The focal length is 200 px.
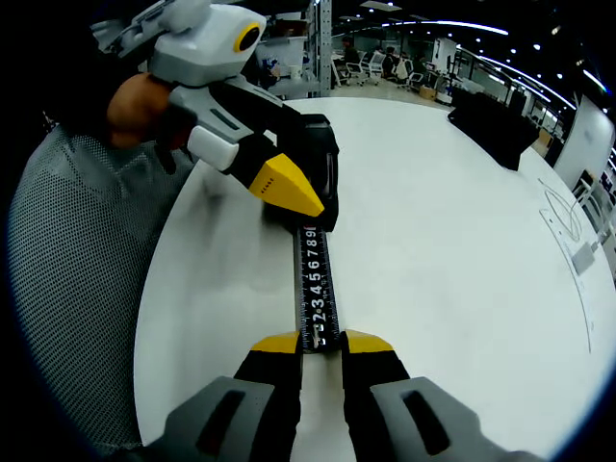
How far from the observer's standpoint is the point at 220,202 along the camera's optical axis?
20.7 centimetres

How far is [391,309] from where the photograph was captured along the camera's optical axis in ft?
0.44

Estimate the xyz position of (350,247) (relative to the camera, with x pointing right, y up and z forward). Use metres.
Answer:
(0.029, -0.009, 0.167)

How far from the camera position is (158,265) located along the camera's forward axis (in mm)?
159

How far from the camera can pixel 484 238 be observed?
6.57 inches

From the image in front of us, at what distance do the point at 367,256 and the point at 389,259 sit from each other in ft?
0.06

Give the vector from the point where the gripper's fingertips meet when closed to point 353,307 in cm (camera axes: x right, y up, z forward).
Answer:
(2.3, 1.2, 1.1)

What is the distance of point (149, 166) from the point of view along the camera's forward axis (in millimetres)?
189

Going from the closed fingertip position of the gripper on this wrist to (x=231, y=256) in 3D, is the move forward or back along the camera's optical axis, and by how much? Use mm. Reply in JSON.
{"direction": "forward", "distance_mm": 39}

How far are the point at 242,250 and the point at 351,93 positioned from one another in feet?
12.38

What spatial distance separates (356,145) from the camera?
271mm

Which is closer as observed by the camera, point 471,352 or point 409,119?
point 471,352

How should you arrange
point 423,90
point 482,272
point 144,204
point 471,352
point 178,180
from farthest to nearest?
point 423,90, point 178,180, point 144,204, point 482,272, point 471,352

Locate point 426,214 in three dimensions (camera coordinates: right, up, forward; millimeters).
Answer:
(114, 23, 188)

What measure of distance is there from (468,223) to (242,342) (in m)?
0.24

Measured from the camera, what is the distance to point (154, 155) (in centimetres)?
19.6

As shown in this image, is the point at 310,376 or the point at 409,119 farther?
the point at 409,119

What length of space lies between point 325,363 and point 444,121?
561mm

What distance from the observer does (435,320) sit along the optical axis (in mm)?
124

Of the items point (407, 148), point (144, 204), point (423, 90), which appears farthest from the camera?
point (423, 90)

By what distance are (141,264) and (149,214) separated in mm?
63

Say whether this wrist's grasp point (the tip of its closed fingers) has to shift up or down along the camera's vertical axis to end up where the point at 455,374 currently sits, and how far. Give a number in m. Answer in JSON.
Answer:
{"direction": "down", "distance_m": 0.039}

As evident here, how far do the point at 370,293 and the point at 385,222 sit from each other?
7.2cm

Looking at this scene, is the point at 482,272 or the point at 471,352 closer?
the point at 471,352

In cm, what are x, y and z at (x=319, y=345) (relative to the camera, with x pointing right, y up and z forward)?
(0.2, -6.5, 11.0)

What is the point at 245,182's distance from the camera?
0.12 m

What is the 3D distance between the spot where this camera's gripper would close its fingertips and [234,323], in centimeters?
6.3
